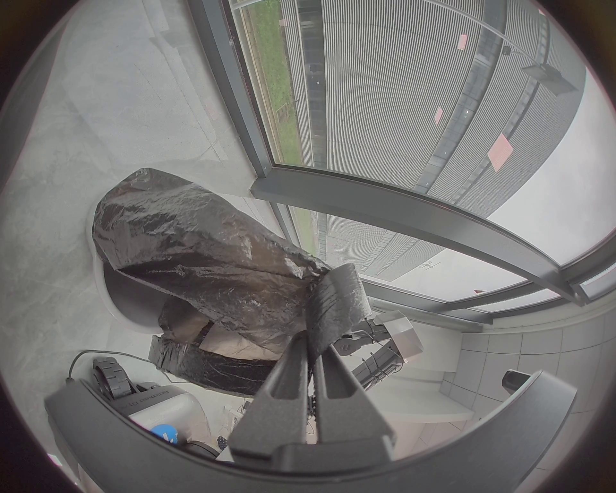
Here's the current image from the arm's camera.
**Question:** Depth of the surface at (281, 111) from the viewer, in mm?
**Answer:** 466 mm.

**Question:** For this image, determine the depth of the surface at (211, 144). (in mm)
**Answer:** 416 mm.

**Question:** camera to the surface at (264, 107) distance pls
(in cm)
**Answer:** 46.1 cm.

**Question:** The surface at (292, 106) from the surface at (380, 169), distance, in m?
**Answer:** 0.387 m.

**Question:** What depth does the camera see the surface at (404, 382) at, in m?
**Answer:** 1.974 m.

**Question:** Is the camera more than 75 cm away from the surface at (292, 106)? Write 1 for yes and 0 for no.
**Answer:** 0

